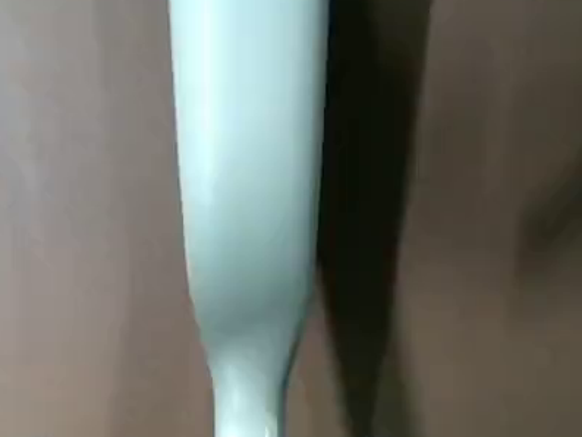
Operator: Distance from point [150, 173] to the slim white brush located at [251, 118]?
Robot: 80 millimetres
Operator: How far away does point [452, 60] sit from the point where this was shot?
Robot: 200 millimetres
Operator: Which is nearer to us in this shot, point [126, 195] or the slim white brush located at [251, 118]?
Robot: the slim white brush located at [251, 118]
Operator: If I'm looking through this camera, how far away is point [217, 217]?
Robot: 150 millimetres
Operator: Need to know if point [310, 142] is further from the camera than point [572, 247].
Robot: no
